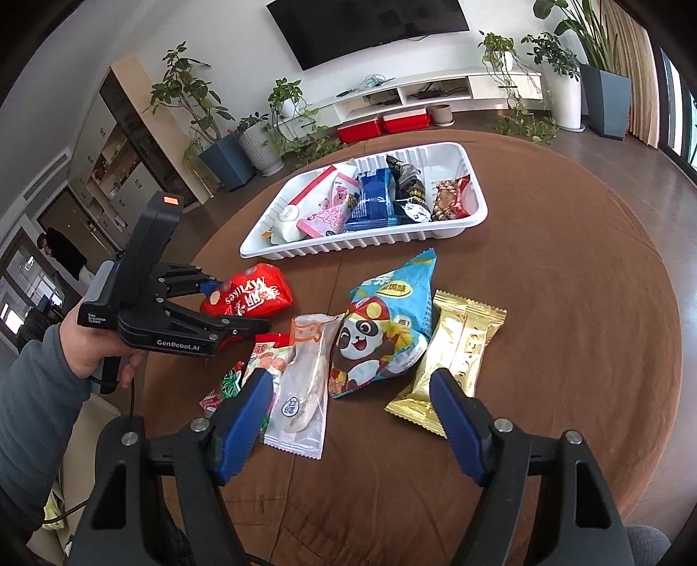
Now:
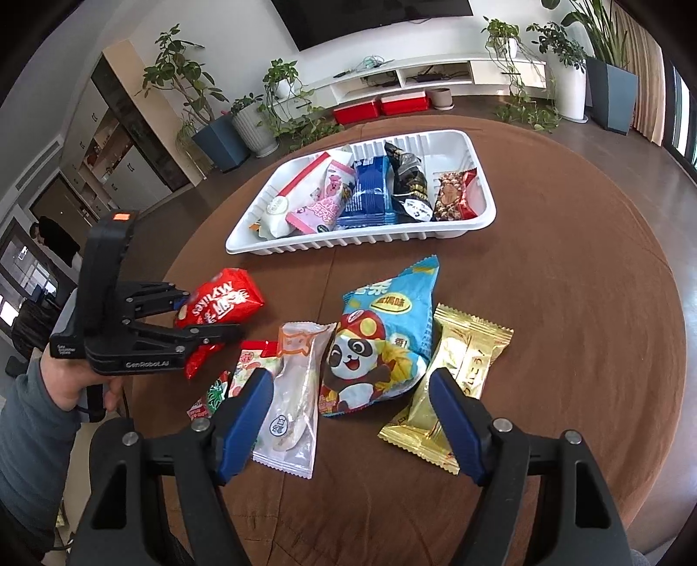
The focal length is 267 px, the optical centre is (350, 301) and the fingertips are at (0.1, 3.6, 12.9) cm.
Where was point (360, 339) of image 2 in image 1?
[366, 321]
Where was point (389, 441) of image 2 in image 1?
[395, 414]
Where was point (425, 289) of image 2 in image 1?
[424, 277]
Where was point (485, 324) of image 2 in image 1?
[480, 306]
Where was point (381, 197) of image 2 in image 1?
[384, 205]
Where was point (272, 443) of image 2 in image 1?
[284, 424]
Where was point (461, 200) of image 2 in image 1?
[457, 203]
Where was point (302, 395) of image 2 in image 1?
[313, 377]
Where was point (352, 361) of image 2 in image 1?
[360, 342]
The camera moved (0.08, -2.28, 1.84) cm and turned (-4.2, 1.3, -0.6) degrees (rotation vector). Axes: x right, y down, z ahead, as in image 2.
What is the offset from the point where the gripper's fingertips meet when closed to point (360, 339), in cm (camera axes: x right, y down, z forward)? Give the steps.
In image 1: (366, 321)
Lens distortion: small
Corrected for the turn = (366, 321) rotated by (4.2, -1.3, 0.6) degrees = (360, 302)
Disparity in y = 302 − 339 = -37 px
Pixels from centre = 302 − 301 = 1 px
Depth = (focal length × move down − pixels from centre × move ahead) ÷ disparity = (267 × (-2.28) − 1 × 1.84) ÷ (-37) = (-608.76 − 1.84) ÷ (-37) = -610.6 ÷ (-37) = 16.5 cm
Right of the camera = (x − centre x) × depth ÷ focal length = (360 − 350) × 16.5 ÷ 267 = 0.6 cm
Down from the camera = (y − centre y) × depth ÷ focal length = (339 − 301) × 16.5 ÷ 267 = 2.3 cm
Offset = (right, down, depth) − fingertips = (0.6, 2.3, 16.5) − (0.1, 3.6, 12.9) = (0.5, -1.3, 3.6) cm
Between the fingers? no
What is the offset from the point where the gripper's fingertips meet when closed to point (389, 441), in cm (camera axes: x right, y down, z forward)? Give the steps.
In image 1: (395, 414)
Lens distortion: too large to triangulate
Estimated depth ≈ 13.5 cm
Right of the camera ≈ 2.2 cm
Down from the camera ≈ 7.9 cm
Offset = (right, down, depth) − fingertips = (2.2, 7.9, 13.5) − (0.1, 3.6, 12.9) = (2.1, 4.3, 0.6) cm
Between the fingers? no
